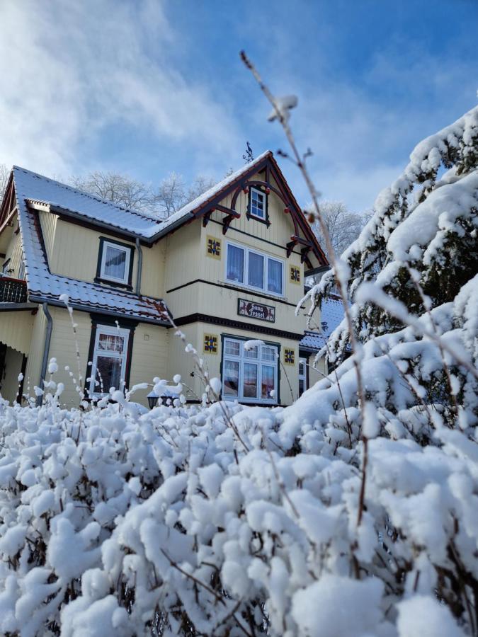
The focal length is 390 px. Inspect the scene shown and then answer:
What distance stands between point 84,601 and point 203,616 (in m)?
0.47

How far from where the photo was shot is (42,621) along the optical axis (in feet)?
5.52

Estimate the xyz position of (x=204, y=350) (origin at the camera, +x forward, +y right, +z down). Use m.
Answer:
(11.63, -1.04, 0.97)

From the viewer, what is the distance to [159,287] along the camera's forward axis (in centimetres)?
1348

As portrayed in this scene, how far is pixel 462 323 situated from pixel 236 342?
987 cm

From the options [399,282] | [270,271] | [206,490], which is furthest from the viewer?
[270,271]

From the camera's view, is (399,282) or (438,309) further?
(399,282)

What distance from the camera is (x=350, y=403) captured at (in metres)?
2.54

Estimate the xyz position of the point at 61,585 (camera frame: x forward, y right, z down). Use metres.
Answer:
(1.61, -0.74, 1.11)

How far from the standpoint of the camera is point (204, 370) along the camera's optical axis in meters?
2.70

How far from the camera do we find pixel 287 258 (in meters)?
14.6

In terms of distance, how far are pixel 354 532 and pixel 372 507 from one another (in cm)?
21

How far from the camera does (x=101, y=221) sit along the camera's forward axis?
1194 cm

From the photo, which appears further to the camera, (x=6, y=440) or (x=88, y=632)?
(x=6, y=440)

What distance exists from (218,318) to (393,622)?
36.5 ft

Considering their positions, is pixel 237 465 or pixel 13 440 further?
pixel 13 440

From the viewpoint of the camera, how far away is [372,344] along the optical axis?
124 inches

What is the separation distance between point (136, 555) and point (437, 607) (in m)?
1.00

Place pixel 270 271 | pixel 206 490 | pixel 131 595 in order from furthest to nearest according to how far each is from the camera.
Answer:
pixel 270 271 > pixel 131 595 > pixel 206 490

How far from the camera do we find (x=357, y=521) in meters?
1.02

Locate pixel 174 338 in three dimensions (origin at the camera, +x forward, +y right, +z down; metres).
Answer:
(12.23, -2.03, 0.64)

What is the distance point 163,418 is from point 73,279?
31.6 feet

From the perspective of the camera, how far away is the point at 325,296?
4.67m
